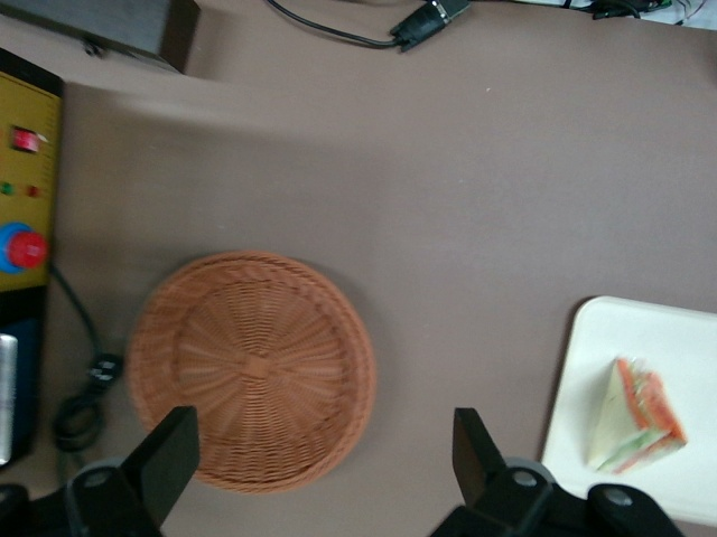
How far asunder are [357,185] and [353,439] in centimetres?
30.4

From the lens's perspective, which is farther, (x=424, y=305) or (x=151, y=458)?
(x=424, y=305)

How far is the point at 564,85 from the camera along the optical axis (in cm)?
51.7

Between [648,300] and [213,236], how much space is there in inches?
21.64

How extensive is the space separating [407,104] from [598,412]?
1.501ft

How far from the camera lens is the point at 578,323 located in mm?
540

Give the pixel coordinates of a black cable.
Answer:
[106, 369]

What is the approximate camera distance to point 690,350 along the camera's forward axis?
54.2cm

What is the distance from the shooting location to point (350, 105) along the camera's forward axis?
1.724ft

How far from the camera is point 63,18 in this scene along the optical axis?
0.46 meters

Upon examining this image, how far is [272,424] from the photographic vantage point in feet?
1.82

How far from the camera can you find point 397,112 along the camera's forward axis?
0.53 meters

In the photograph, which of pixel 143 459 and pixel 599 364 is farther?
pixel 599 364

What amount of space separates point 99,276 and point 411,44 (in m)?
0.48

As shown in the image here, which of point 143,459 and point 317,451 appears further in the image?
point 317,451

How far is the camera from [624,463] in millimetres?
522

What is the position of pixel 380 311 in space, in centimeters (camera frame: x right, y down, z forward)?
(2.4, 4.7, 54.9)

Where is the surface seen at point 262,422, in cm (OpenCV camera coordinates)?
(-12.6, 18.9, 55.4)
